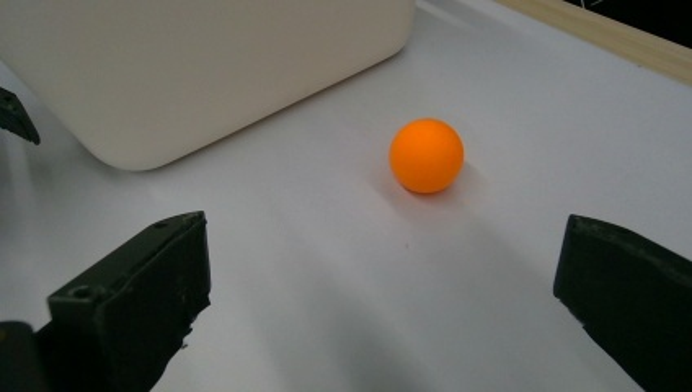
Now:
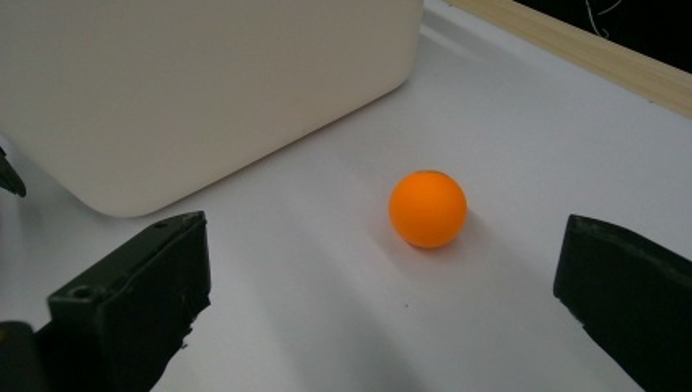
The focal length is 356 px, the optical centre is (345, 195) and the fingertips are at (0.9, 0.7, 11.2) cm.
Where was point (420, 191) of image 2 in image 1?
[420, 138]
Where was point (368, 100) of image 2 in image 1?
[367, 64]
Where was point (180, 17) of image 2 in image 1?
out of view
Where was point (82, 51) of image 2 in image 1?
out of view
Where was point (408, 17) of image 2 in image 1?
out of view
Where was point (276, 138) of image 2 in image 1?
[279, 96]
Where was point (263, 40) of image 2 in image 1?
out of view
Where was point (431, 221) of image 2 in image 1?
[430, 164]
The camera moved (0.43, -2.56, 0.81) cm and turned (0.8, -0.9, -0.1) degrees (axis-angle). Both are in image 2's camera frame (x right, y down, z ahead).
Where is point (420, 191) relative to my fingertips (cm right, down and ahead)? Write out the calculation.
Same point in image 1: (420, 138)
Lens distortion: small
Corrected for the turn = (420, 138) rotated by (-0.8, 0.9, 0.1) degrees = (426, 143)
Shift in y = 143 - 191 = -48 px
Pixels from centre = 143 - 195 = -52 px
Depth = (focal length * move down - pixels from centre * move ahead) / shift = (356 * (-2.56) - (-52) * 0.81) / (-48) = (-911.36 - (-42.12)) / (-48) = -869.24 / (-48) = 18.1 cm
Right of the camera = (x - centre x) * depth / focal length = (420 - 345) * 18.1 / 356 = 3.8 cm
Down from the camera = (y - centre y) * depth / focal length = (191 - 195) * 18.1 / 356 = -0.2 cm
Offset = (right, down, depth) - fingertips = (3.8, -0.2, 18.1) - (0.9, 0.7, 11.2) = (2.9, -0.9, 6.9) cm
Would the fingertips close on that exact spot? no
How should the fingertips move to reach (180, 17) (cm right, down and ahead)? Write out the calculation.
Same point in image 1: out of view, so can't triangulate
Depth by eye: about 14.6 cm
Right of the camera = (x - centre x) * depth / focal length = (180 - 345) * 14.6 / 356 = -6.8 cm
Down from the camera = (y - centre y) * depth / focal length = (17 - 195) * 14.6 / 356 = -7.3 cm
Offset = (right, down, depth) - fingertips = (-6.8, -7.3, 14.6) - (0.9, 0.7, 11.2) = (-7.7, -8.0, 3.4) cm
Would the fingertips close on that exact spot? no
